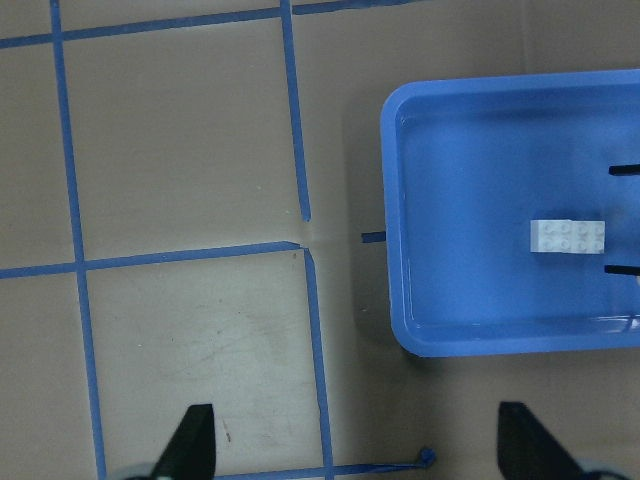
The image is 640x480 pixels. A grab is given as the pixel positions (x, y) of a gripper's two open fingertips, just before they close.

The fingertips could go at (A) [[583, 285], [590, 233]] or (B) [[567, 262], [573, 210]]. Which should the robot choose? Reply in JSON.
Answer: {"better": "B", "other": "finger_hits_object"}

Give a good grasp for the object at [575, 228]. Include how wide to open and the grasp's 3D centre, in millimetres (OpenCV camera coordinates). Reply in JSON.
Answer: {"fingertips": [[561, 262], [563, 210]], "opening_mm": 53, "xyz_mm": [242, -5, 469]}

